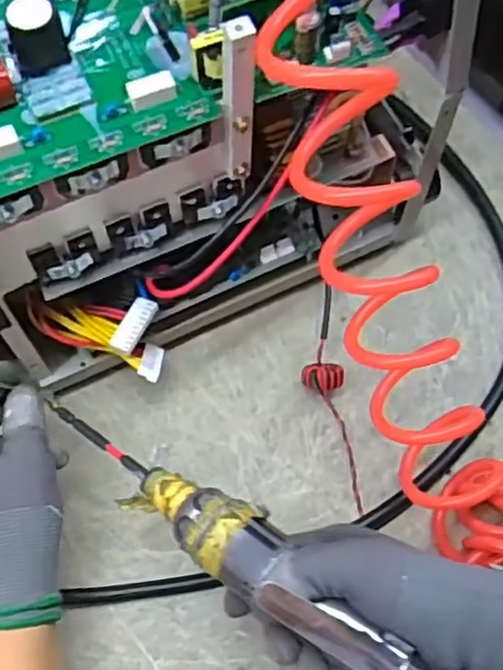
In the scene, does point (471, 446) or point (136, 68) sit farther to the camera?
point (471, 446)

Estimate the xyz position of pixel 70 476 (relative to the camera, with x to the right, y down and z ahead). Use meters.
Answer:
(-0.125, 0.099, 0.483)

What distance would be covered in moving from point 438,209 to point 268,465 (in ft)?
0.81

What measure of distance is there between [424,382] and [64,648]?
0.31 m

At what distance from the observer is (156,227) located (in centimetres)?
43.0

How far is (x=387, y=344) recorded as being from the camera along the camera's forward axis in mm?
522

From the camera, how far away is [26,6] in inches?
13.90

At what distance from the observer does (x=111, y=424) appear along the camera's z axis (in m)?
0.50

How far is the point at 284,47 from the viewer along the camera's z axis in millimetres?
375

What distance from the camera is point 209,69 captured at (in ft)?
1.20

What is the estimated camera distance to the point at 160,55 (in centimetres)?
37.7

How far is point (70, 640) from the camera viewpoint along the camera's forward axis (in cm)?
43.4

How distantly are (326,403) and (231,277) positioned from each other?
110 mm

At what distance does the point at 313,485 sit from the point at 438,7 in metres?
0.29

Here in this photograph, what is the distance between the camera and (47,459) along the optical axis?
0.41m

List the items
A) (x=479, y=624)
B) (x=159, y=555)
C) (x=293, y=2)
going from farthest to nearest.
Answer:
(x=159, y=555) > (x=293, y=2) > (x=479, y=624)

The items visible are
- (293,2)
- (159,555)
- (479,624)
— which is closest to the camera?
(479,624)

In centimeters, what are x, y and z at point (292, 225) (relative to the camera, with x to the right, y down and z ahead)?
(2.9, -7.5, 52.3)

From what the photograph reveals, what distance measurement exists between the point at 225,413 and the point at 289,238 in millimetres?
130

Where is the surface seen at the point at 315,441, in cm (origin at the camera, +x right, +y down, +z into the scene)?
(4.5, 7.6, 48.9)

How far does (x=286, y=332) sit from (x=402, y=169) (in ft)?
0.45

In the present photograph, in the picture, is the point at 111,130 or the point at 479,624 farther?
the point at 111,130
